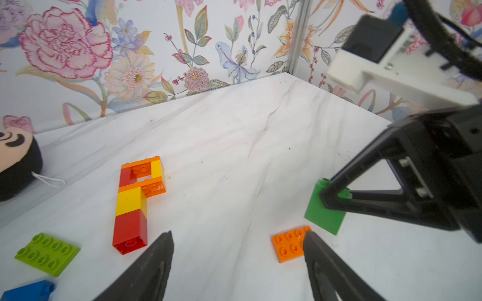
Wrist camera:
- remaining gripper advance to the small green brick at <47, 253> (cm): 7
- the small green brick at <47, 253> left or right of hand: left
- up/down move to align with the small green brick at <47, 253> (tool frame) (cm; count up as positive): -13
